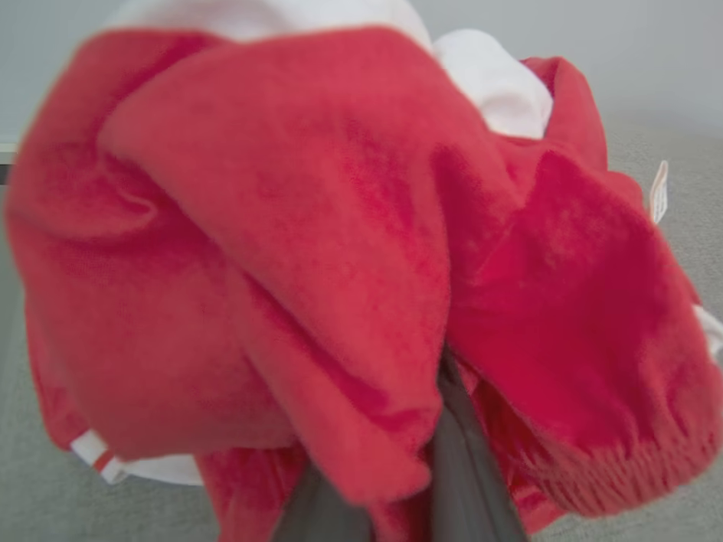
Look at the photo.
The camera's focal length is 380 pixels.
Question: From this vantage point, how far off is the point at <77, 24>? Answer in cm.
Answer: 38.7 cm from the camera.

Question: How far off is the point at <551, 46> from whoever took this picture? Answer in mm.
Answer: Roughly 415 mm.

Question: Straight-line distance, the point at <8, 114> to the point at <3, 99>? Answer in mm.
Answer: Best guess: 21 mm.

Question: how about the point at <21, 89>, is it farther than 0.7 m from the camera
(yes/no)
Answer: no

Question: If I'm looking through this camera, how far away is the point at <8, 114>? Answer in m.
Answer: It's about 0.459 m away.

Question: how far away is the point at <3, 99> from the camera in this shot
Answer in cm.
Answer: 44.3 cm.

